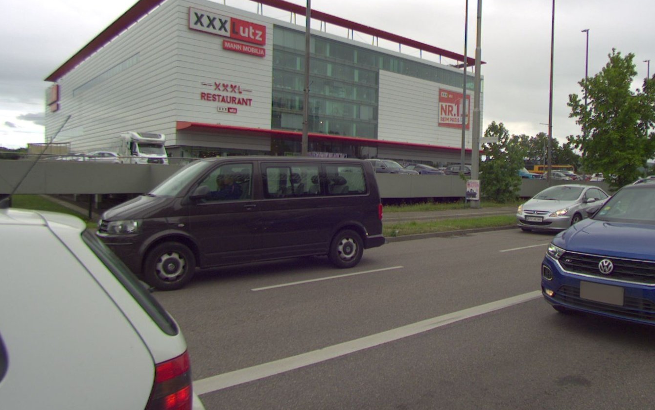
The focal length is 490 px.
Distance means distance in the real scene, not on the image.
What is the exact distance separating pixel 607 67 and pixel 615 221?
33.0 metres

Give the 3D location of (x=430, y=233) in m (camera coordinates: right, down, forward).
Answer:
(2.80, 0.77, 13.09)

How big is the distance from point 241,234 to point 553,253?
455 centimetres

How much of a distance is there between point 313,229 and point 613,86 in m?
31.8

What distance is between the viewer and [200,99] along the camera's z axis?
74.0 m

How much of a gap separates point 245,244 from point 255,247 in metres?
0.26

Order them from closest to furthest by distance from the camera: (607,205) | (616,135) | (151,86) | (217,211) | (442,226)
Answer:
1. (607,205)
2. (217,211)
3. (442,226)
4. (616,135)
5. (151,86)

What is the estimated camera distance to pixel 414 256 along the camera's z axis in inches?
381

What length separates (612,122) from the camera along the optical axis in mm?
32569

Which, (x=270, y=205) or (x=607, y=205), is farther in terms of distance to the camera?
(x=270, y=205)

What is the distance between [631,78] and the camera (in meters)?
32.6

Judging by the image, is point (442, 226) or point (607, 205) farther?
point (442, 226)

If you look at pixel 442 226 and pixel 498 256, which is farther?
pixel 442 226

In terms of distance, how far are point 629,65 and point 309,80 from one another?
90.1 feet

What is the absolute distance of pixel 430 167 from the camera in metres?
30.2

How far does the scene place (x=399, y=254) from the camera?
10031mm

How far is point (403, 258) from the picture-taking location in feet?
31.4

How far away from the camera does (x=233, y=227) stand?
7.55 meters

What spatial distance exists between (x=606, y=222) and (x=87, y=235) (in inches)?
198

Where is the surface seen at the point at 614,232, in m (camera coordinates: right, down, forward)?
(2.92, 0.28, 4.73)

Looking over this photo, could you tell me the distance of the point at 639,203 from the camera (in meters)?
6.25

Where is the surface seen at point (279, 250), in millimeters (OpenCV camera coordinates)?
(-768, 698, 7996)

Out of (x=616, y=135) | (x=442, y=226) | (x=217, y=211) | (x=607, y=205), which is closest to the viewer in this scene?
(x=607, y=205)
